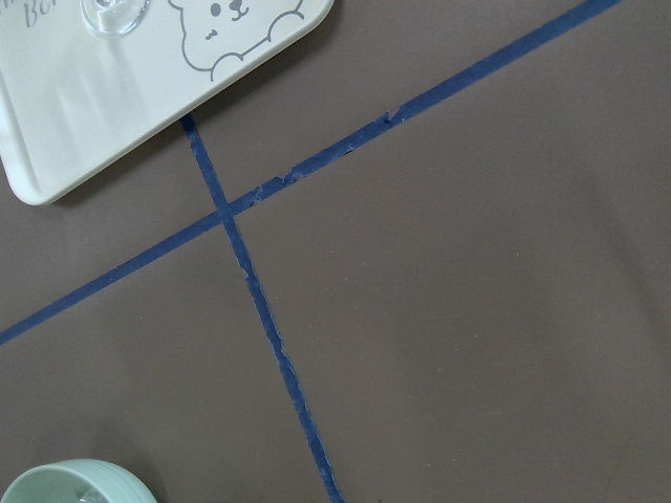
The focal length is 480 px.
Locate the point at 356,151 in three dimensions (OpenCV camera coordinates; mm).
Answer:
(13, -63, 308)

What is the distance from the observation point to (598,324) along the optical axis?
0.262 metres

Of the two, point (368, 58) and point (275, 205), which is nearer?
point (368, 58)

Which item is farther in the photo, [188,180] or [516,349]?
[188,180]

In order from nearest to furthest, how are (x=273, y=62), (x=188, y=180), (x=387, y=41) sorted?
(x=387, y=41) < (x=273, y=62) < (x=188, y=180)

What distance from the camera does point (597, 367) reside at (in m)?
0.263

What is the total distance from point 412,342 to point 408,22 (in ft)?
0.641

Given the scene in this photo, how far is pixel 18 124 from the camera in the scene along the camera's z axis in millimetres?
409

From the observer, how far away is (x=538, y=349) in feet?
0.895

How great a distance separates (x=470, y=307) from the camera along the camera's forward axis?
0.285 m

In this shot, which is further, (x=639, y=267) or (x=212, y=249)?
(x=212, y=249)

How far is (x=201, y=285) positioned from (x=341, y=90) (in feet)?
0.548

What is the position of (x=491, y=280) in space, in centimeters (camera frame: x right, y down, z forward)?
(8.9, 1.8, 28.1)

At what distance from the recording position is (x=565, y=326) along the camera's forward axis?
26.8cm

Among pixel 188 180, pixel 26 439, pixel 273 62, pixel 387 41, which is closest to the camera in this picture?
pixel 387 41

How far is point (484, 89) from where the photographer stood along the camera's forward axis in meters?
0.281

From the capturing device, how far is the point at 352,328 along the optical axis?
0.310m

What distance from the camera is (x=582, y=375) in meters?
0.265

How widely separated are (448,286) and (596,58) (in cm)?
14.8

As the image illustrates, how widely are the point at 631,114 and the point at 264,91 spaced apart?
0.221 meters

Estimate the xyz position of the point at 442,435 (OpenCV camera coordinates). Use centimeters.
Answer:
(6.4, 11.2, 29.1)

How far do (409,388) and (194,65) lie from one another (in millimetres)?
267

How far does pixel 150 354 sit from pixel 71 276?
9.8 cm
